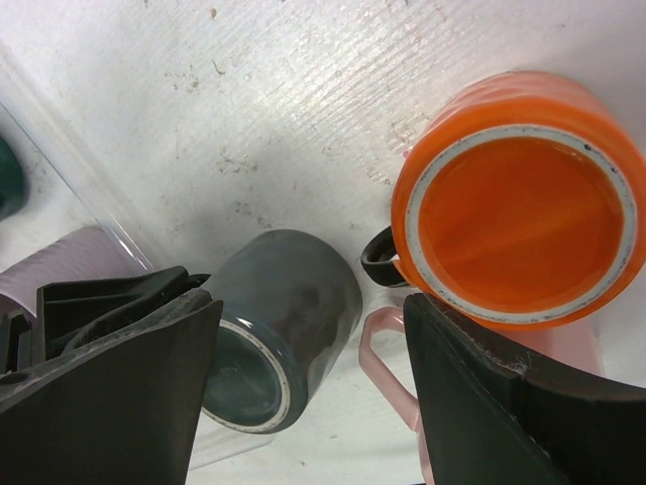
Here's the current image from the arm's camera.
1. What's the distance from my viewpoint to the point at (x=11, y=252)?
About 15.4 in.
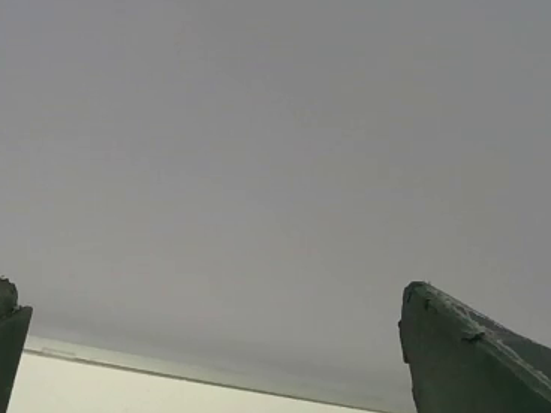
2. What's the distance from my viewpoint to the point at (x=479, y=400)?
About 4.1 in.
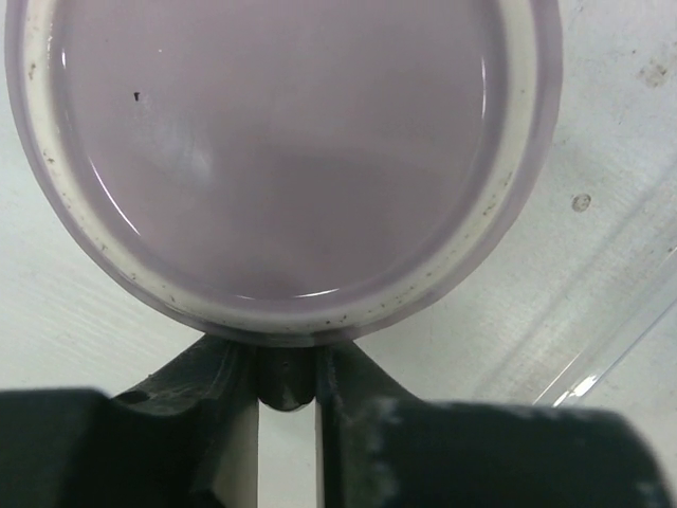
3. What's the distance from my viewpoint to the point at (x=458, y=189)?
About 4.2 in.
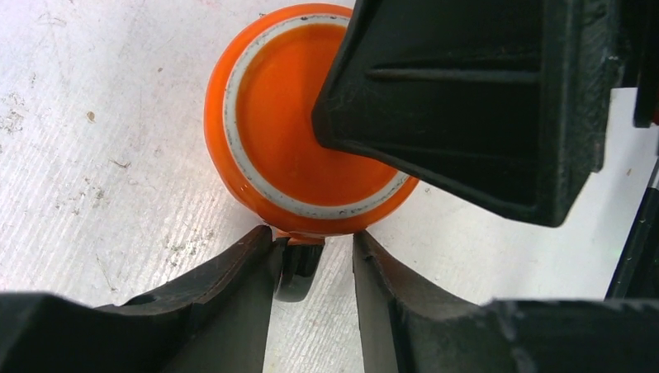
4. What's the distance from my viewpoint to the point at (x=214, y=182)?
About 7.7 in.
